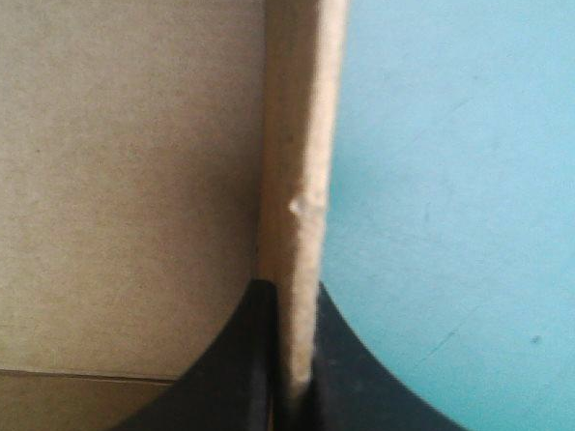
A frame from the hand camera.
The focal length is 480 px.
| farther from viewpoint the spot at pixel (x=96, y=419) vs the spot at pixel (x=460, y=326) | spot at pixel (x=460, y=326) |
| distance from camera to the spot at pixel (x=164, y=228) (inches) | 7.1 |
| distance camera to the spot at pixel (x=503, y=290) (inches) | 8.1 |
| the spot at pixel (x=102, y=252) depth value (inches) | 7.1 |
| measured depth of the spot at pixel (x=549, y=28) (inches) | 7.0 |
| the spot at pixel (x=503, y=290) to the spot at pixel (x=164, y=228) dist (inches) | 5.6 |
